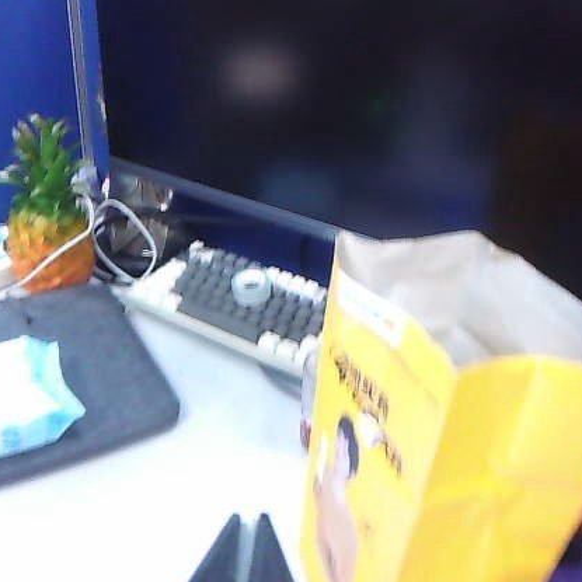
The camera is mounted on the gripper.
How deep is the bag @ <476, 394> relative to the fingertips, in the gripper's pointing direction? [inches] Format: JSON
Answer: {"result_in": 6.2}
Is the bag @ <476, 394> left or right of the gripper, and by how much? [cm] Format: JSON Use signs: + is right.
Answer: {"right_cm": 8.1}
